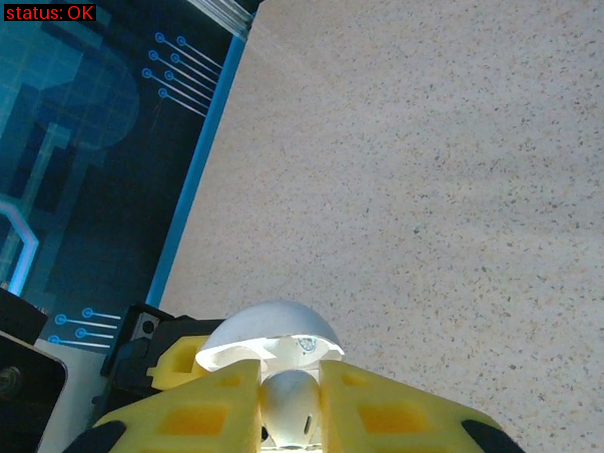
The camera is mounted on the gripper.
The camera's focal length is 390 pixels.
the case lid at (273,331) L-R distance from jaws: Left: 0.4 cm.
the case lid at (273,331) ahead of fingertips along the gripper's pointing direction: 1.2 cm.
